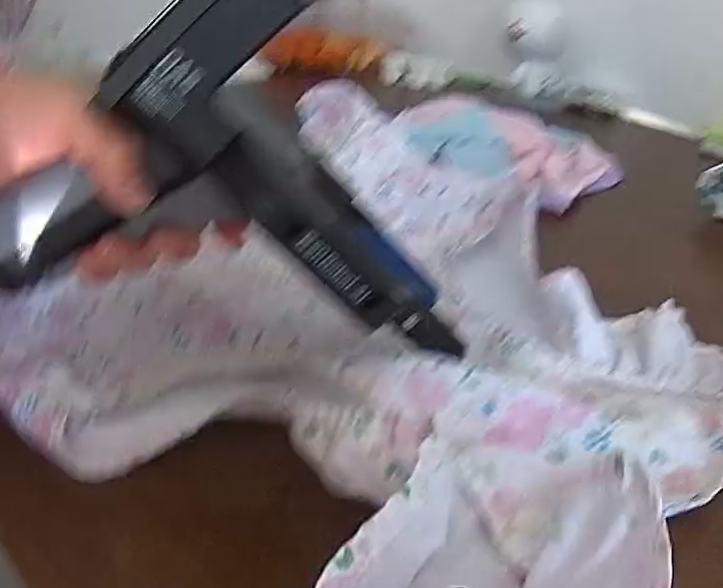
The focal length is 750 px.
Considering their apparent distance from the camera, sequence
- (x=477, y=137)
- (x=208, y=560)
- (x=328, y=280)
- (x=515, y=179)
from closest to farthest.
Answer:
1. (x=208, y=560)
2. (x=328, y=280)
3. (x=515, y=179)
4. (x=477, y=137)

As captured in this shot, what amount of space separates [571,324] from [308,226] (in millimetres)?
148

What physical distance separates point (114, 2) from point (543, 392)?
77.13 inches

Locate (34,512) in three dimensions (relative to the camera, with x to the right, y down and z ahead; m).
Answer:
(-0.124, 0.080, 0.255)

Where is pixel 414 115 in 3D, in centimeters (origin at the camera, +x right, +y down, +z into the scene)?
(4.4, -14.9, 61.2)

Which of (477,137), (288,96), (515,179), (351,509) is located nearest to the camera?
(351,509)

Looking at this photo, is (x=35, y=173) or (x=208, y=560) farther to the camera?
(x=35, y=173)

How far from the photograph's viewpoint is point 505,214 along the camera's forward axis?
0.45m

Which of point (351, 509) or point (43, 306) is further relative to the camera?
point (43, 306)

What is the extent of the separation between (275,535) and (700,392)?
0.20 m

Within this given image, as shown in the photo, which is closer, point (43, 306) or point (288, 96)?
point (43, 306)

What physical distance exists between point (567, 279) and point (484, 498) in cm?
15.1

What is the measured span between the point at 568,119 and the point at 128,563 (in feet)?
2.21

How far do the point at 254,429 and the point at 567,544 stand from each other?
137mm

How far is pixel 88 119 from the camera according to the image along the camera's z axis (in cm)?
26.8

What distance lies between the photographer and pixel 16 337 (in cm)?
33.9

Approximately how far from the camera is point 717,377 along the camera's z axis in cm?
32.5

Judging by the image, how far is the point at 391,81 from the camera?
899 mm

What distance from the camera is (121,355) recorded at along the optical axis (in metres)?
0.34

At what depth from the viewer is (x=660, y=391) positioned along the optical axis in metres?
0.32

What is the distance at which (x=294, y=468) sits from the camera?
0.28 metres

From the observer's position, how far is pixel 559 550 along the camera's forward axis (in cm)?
22.7

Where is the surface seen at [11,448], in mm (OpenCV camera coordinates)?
(-149, 62, 289)
